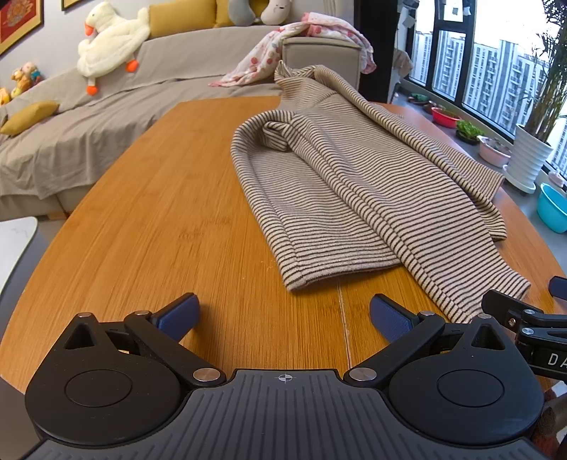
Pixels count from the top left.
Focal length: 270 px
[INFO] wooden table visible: yes
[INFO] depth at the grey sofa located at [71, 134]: 74.4 cm
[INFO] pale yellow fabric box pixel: can't see any pale yellow fabric box
